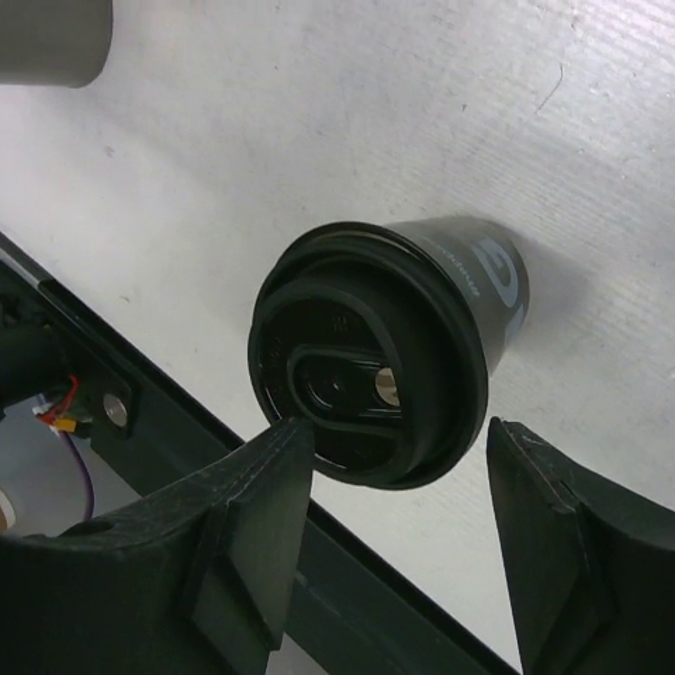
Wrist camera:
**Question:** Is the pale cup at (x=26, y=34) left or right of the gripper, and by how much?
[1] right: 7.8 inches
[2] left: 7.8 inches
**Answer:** [2] left: 7.8 inches

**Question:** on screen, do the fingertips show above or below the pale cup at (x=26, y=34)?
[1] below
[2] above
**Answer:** [1] below

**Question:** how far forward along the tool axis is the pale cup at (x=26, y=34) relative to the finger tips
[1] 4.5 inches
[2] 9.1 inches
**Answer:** [2] 9.1 inches

